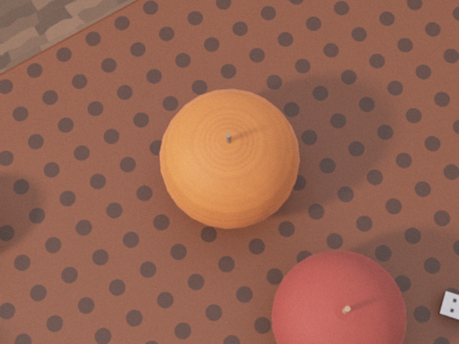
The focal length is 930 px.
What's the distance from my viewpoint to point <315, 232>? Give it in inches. 19.2 in.
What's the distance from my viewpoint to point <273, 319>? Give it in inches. 17.3 in.
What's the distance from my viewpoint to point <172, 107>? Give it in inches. 19.9 in.
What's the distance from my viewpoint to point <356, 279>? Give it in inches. 16.7 in.
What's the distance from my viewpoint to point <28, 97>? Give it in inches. 20.0 in.
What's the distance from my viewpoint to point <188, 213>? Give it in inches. 18.0 in.
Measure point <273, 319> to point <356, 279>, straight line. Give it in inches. 1.8 in.
